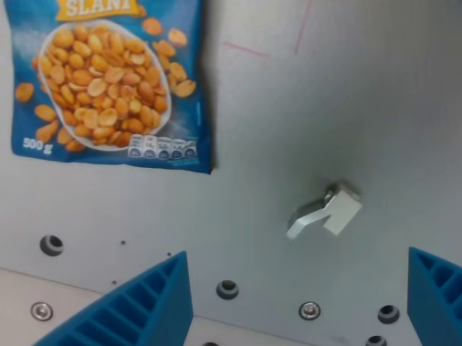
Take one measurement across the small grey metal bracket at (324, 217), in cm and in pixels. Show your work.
Physical size ≈ 3.0 cm
Edge pixels: (314, 202), (335, 235)
Size in pixels = √((335 - 314)² + (235 - 202)²) = 39 px
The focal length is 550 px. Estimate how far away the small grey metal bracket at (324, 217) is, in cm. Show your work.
Depth = focal length · physical size / size in pixels = 550 · 3.0 / 39 = 42.3 cm
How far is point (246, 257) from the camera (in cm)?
43.1
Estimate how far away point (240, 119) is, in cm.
39.2
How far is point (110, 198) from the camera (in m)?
0.411
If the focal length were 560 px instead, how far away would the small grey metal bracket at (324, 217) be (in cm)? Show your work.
Depth = focal length · physical size / size in pixels = 560 · 3.0 / 39 = 43.1 cm
